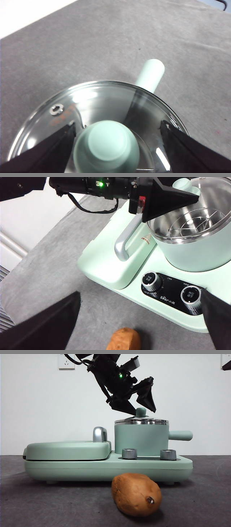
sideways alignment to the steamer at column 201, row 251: 9.4 centimetres to the right
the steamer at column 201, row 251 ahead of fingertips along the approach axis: 17.3 centimetres
